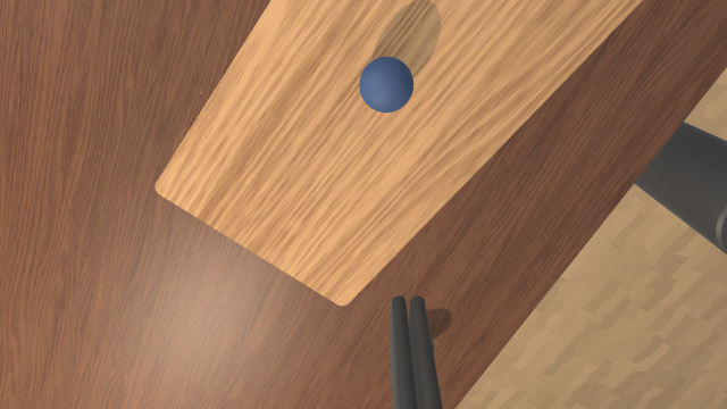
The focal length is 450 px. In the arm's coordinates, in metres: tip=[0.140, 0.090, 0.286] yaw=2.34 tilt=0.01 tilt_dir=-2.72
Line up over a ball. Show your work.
Ball: pixel (386, 84)
Going straight down, the gripper lands at: (380, 95)
Offset right in the image: about 0.004 m
Offset up in the image: about 0.009 m
Image right, in the arm's axes = (cos(yaw), sin(yaw)) = (cos(2.34), sin(2.34)) = (-0.696, 0.718)
Image up, in the arm's axes = (-sin(yaw), cos(yaw)) = (-0.718, -0.696)
Move = offset right * image right + offset up * image up = 0.004 * (-0.696, 0.718) + 0.009 * (-0.718, -0.696) = (-0.009, -0.003) m
Target = tip + move = (0.140, 0.090) + (-0.009, -0.003) = (0.131, 0.087) m
Distance to move = sqrt((-0.009)^2 + (-0.003)^2) = 0.009 m
Lined up to begin with (within 0.02 m)? 0.009 < 0.02, so yes
